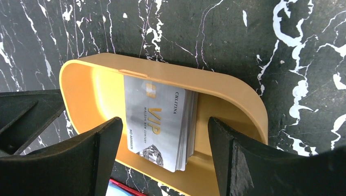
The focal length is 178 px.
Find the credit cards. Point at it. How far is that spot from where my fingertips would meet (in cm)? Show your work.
Where the fingertips would meet: pixel (163, 120), depth ≈ 14.9 cm
Credit cards: pixel (153, 102), depth ≈ 13.6 cm
Ahead = object depth − fingertip depth = 13.6 − 14.9 = -1.3 cm
Right of the fingertips ≈ -0.8 cm
Down from the fingertips ≈ -1.5 cm
Total distance = √(ahead² + right² + down²) = √((-1.3)² + (-0.8)² + (-1.5)²) = 2.1 cm
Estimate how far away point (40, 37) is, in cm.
23.2
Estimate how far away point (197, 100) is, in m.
0.150
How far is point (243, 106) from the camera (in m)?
0.096
